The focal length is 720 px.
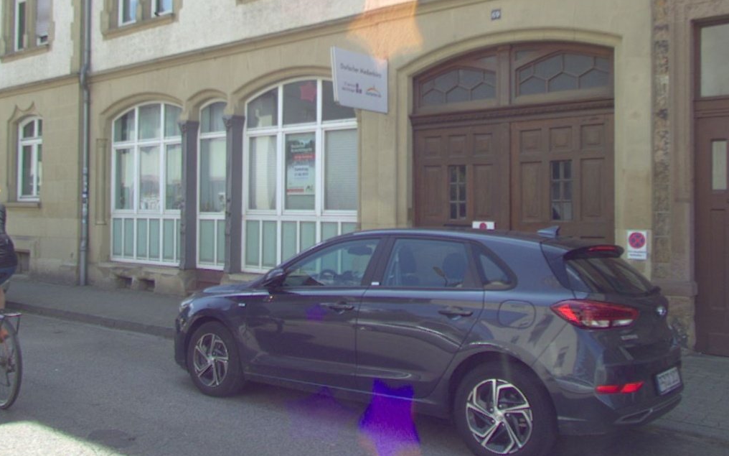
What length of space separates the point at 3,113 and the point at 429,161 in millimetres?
11063

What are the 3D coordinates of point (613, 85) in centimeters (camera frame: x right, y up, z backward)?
(276, 157, -822)

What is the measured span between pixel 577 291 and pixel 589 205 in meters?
4.24

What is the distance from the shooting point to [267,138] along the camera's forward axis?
450 inches

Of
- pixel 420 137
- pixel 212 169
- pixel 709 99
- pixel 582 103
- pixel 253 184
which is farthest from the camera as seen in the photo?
pixel 212 169

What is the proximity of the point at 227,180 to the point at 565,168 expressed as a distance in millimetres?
5524

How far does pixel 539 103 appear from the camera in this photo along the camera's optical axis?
8611 millimetres

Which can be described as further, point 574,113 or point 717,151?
point 574,113

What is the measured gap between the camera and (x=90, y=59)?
45.8 ft

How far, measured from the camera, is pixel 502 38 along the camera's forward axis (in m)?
8.79

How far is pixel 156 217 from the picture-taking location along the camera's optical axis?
1318cm

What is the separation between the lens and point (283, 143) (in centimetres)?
1124

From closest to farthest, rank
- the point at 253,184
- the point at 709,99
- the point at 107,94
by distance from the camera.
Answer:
the point at 709,99
the point at 253,184
the point at 107,94

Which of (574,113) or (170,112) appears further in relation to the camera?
(170,112)

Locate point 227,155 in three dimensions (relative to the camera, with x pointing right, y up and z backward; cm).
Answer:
(-227, 116, -1162)

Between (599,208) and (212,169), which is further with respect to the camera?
(212,169)

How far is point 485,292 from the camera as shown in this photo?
467 centimetres

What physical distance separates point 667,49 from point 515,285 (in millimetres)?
4405

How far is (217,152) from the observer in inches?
498

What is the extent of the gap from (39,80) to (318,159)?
307 inches

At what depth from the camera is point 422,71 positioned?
9578 mm

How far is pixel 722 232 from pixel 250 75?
698 cm

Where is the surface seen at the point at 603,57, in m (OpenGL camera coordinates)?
(2.69, 1.89, -8.31)
